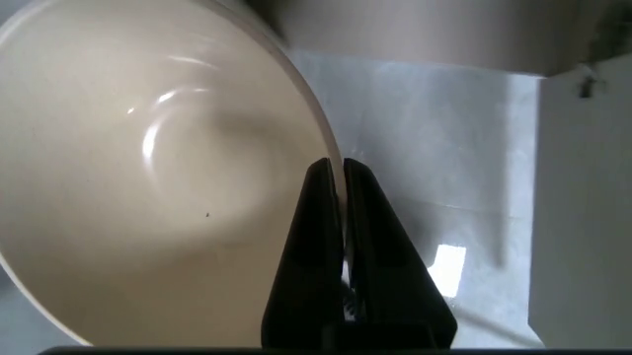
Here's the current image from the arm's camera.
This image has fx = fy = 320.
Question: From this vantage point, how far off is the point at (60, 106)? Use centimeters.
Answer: 14.6 centimeters.

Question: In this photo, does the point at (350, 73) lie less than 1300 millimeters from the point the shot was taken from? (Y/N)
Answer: Y

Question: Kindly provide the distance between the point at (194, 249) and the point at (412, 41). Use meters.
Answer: Just about 0.460 meters.

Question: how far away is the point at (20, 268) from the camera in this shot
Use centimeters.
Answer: Around 13.6 centimeters.

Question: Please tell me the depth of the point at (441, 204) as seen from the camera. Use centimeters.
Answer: About 63.8 centimeters.

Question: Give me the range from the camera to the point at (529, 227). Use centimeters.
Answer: That's 61.2 centimeters.

